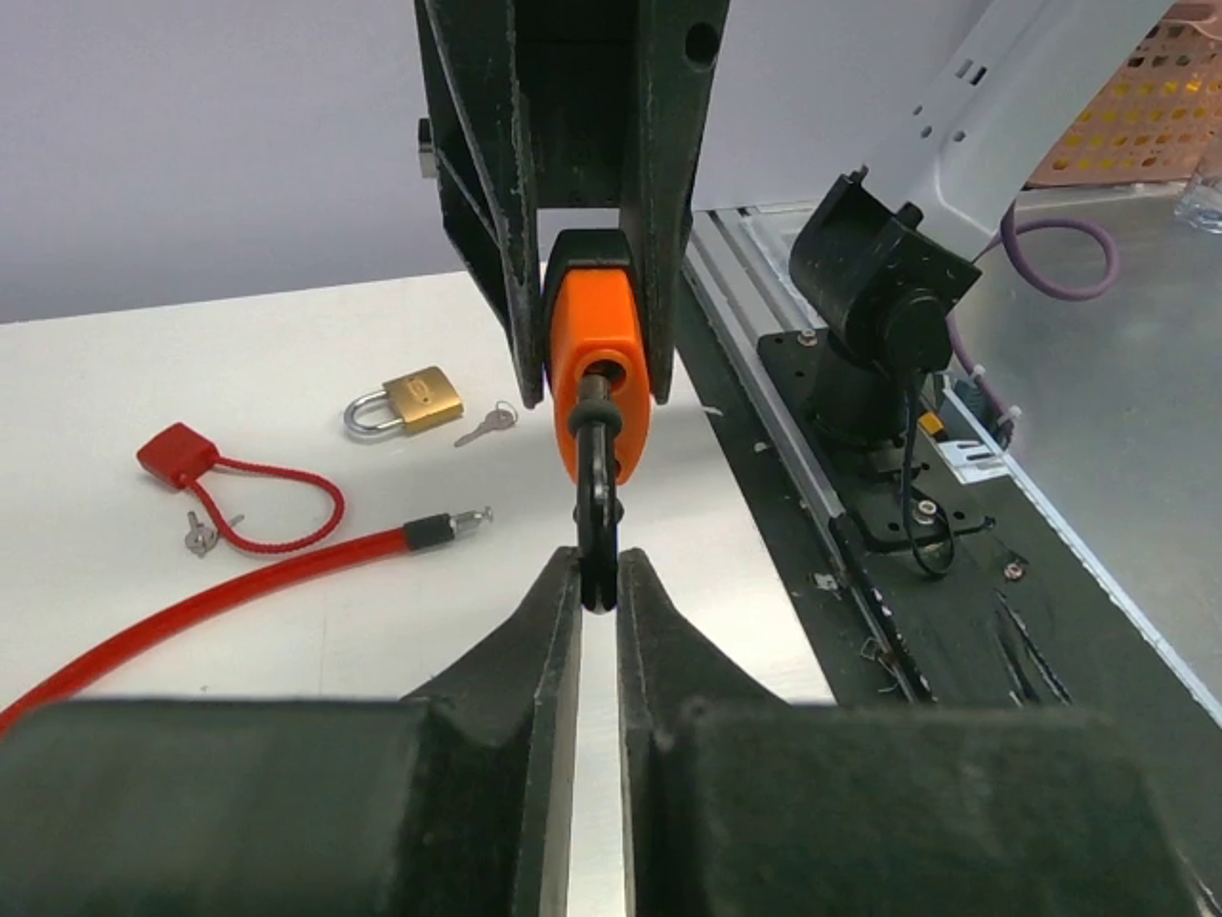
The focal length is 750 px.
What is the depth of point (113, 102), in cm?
54.0
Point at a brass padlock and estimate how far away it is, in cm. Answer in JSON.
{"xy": [422, 400], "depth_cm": 48.1}
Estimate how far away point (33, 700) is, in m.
0.341
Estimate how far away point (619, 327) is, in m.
0.150
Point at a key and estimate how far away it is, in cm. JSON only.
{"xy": [503, 415], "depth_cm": 49.1}
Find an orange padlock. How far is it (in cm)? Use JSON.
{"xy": [596, 325], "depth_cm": 15.0}
